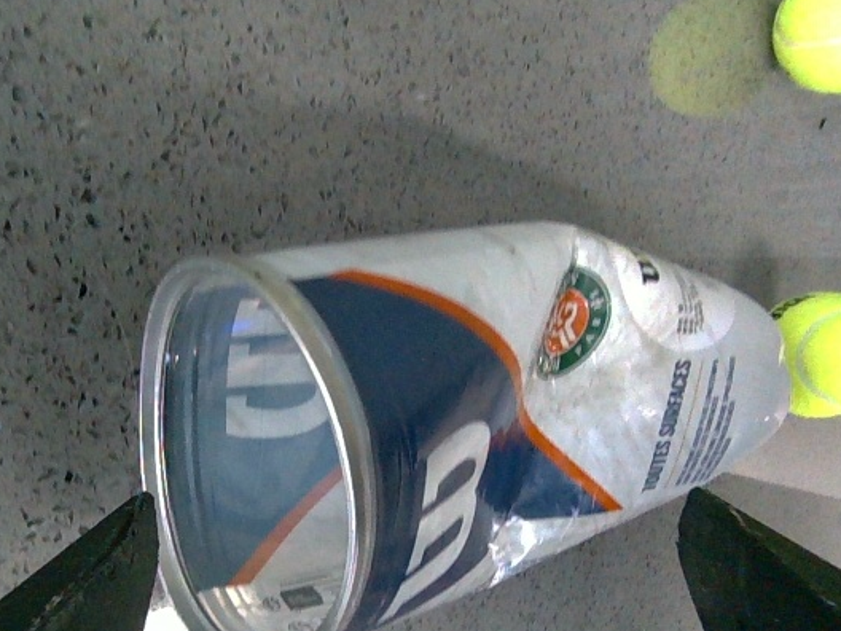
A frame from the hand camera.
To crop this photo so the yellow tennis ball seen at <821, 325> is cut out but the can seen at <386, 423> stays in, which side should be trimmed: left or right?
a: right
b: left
a

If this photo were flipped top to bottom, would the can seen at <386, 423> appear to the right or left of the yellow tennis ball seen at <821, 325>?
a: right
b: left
b

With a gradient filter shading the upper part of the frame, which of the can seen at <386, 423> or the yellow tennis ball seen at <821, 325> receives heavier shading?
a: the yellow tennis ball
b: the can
a

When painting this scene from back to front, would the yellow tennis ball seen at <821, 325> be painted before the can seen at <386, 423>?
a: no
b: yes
b

